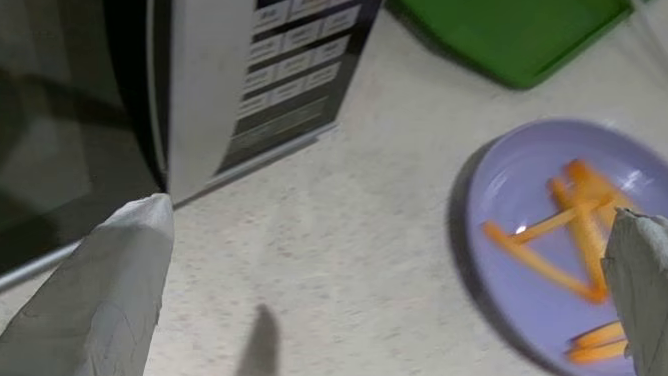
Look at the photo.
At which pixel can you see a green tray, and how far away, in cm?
column 489, row 5, 50.6 centimetres
